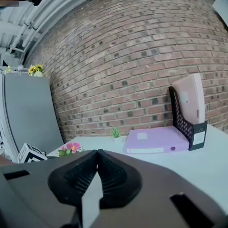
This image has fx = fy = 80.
depth to pixel [110, 101]: 61.8 centimeters
3D dist the flowers at [70, 149] to pixel [76, 100]: 56.4 centimeters
depth to pixel [109, 40]: 50.7 centimeters
the flowers at [70, 149] camera depth: 24.7 centimeters
est. distance pixel [110, 101] to pixel [78, 98]: 32.3 centimeters
estimated 3D distance, pixel [57, 137] to pixel [158, 81]: 110.4 centimeters
